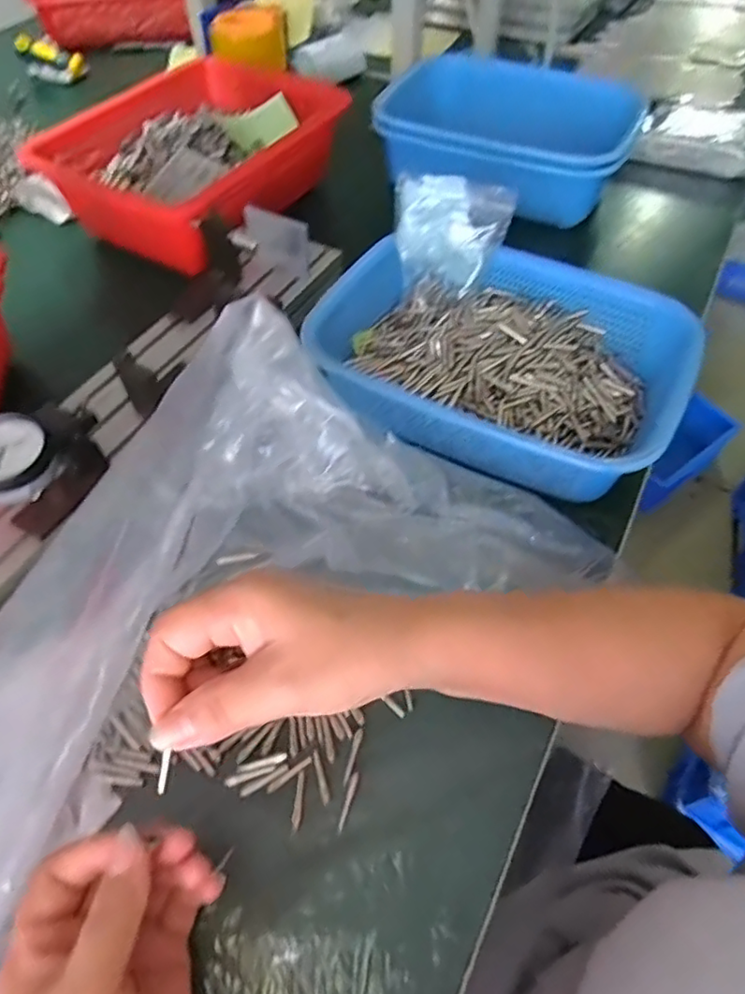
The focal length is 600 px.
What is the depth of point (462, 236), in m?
0.501
